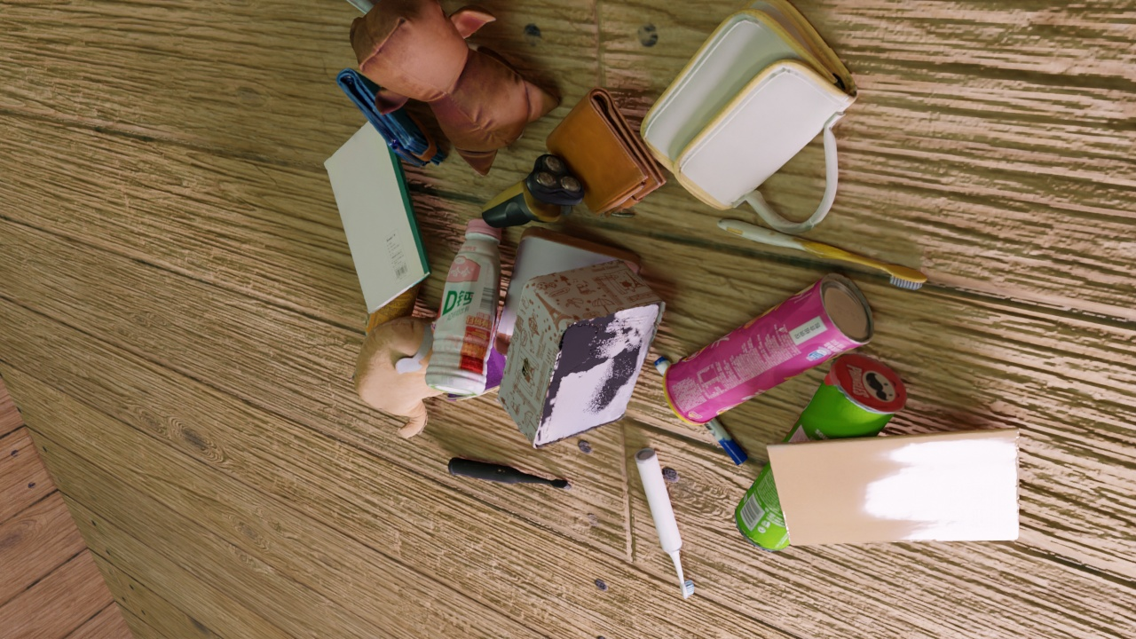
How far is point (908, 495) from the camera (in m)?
0.749
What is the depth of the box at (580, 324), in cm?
87.2
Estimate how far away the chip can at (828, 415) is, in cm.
80.5
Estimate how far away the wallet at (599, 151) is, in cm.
77.9
